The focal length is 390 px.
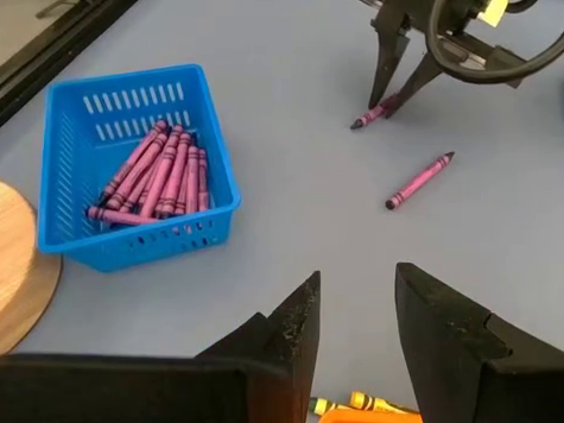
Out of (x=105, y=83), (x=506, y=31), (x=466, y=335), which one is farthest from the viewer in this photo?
(x=506, y=31)

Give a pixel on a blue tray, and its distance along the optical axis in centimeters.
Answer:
(139, 164), 30.6 centimeters

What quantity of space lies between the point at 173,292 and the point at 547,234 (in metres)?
0.288

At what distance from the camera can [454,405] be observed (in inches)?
2.60

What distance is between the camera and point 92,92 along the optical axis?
308 mm

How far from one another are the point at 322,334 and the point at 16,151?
294mm

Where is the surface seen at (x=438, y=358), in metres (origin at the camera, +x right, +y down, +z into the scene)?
(0.030, 0.028, 0.072)

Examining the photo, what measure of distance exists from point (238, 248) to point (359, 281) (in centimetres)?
9.0

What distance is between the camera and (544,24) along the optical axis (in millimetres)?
477

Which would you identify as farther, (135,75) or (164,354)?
(135,75)

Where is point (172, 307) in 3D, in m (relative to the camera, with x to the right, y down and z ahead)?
(-0.071, 0.063, 0.257)

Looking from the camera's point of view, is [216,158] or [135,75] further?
[135,75]

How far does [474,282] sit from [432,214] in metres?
0.062

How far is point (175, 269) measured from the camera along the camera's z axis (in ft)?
0.896

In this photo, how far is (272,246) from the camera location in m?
0.284

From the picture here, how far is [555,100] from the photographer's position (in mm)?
388

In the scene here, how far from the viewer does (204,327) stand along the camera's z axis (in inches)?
9.80

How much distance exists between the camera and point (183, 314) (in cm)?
25.4
